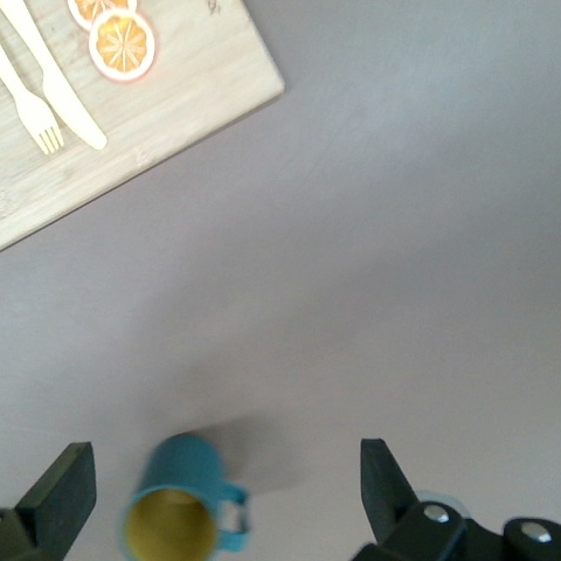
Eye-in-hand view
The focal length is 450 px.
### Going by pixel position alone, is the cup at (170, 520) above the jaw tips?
No

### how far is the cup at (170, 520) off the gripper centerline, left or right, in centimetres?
Left by 6.9 cm

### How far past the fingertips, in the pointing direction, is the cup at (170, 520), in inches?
9.2 in

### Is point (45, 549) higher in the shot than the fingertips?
No

